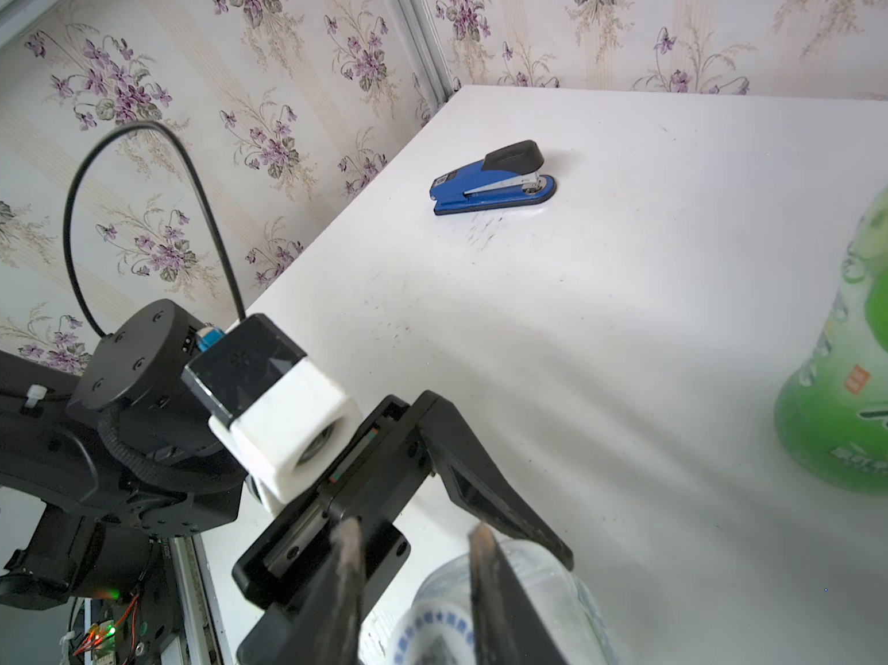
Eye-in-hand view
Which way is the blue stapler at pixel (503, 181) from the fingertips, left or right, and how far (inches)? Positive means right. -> 4.1
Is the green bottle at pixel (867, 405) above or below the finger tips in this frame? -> above
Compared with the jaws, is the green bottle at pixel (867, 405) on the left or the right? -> right
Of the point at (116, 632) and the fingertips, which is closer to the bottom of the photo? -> the point at (116, 632)
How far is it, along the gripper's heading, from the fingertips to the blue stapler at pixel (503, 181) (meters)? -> 0.413
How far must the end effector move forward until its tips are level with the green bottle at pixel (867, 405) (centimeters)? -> 7.7
